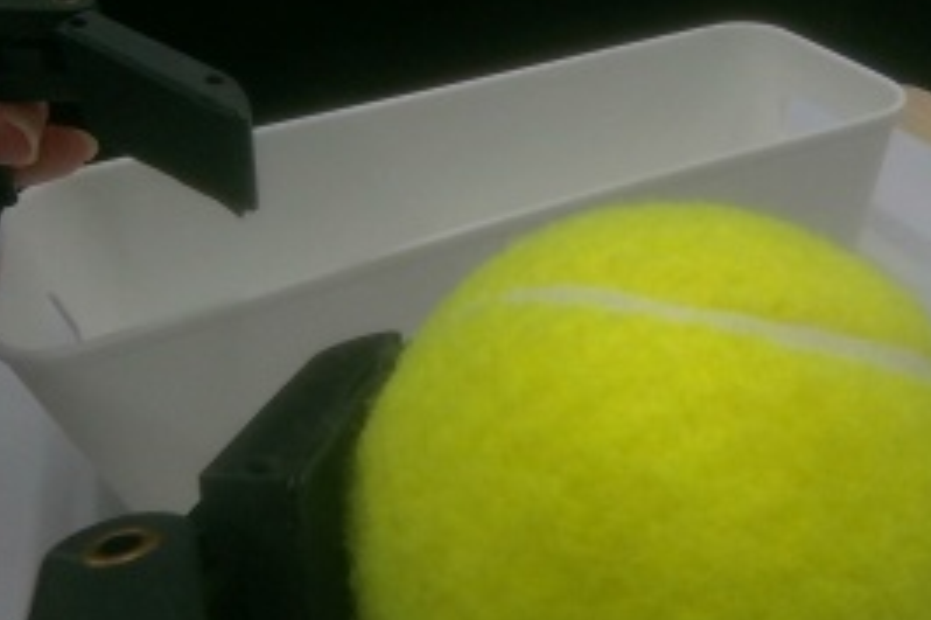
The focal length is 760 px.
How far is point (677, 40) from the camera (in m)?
0.303
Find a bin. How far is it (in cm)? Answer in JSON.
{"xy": [453, 204], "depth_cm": 29.4}
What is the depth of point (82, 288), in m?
0.242
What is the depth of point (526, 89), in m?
0.285
